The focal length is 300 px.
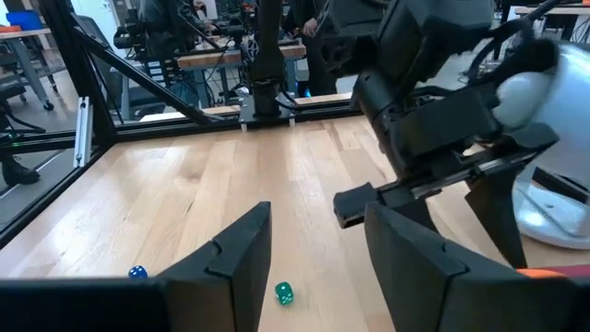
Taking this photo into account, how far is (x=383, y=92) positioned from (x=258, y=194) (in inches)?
9.87

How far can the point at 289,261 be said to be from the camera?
1.055 feet

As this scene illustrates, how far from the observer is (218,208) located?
1.365 feet

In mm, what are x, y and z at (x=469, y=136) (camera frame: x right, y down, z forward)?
(115, -18, 195)

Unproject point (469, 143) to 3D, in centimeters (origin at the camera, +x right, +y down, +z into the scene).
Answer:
(12.3, -1.5, 20.9)

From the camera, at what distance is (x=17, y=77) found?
11.786 feet

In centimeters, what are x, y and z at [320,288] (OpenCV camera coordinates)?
(2.6, 11.9, 28.8)

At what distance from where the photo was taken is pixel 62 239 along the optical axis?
1.269ft

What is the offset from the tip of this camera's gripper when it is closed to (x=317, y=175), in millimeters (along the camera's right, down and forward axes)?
(27, -1, 362)

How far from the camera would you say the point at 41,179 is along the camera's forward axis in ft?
1.806

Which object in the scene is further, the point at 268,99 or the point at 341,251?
the point at 268,99

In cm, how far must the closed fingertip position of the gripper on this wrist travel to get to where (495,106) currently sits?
16.8

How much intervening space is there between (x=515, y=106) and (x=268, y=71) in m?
0.480

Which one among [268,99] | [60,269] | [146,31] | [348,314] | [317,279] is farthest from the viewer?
[146,31]

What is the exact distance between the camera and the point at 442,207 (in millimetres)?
375

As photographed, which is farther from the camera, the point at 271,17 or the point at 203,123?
the point at 203,123

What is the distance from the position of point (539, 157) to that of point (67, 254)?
0.495 metres

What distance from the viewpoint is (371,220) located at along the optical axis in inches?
3.98

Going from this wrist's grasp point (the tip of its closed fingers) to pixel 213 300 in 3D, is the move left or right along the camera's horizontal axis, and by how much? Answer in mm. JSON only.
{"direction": "left", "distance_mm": 24}

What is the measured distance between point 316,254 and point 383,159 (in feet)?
0.787

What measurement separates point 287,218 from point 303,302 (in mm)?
125

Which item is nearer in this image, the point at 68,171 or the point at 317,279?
the point at 317,279

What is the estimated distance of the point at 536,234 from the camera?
1.030ft

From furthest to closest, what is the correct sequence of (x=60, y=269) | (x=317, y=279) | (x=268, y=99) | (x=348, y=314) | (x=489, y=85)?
(x=268, y=99)
(x=60, y=269)
(x=317, y=279)
(x=348, y=314)
(x=489, y=85)

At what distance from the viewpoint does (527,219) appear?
330 mm

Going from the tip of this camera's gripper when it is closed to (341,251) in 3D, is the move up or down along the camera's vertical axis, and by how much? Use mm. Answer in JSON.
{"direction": "down", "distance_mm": 76}

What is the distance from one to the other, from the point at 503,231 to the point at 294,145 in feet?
1.323
